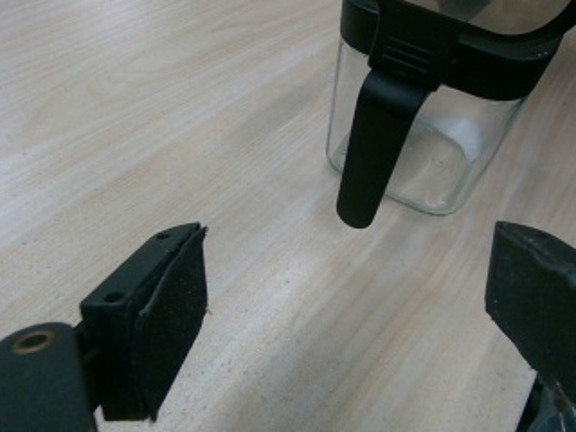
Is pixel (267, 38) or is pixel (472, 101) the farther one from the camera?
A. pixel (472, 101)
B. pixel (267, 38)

B

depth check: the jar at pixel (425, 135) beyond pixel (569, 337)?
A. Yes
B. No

A

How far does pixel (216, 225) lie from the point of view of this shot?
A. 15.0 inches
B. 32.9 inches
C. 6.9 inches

C

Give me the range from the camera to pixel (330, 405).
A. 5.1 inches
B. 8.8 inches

A

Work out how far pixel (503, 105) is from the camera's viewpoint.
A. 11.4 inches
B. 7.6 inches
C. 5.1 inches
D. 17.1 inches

C

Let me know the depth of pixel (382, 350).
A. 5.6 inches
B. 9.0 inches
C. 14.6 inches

A

